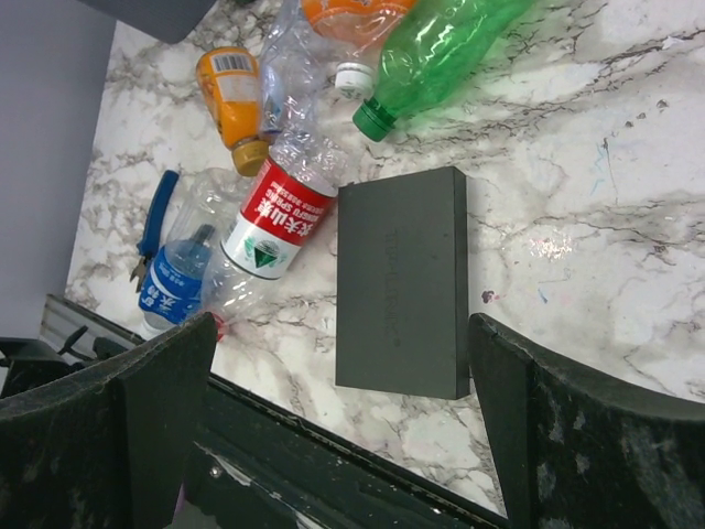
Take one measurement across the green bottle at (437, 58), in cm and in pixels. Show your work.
Actual span ≈ 5.9 cm
Opposite edges: (398, 24), (462, 80)
Apparent span = √((462 - 398)² + (80 - 24)²) = 85 px
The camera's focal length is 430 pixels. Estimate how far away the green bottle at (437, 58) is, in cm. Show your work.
Distance from the camera = focal length · actual span / apparent span = 430 · 5.9 / 85 = 29.8 cm
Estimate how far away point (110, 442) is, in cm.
8.8
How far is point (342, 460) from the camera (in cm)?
35.5
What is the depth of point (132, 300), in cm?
55.9
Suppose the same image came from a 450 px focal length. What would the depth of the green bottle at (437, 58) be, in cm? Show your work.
Distance from the camera = focal length · actual span / apparent span = 450 · 5.9 / 85 = 31.2 cm
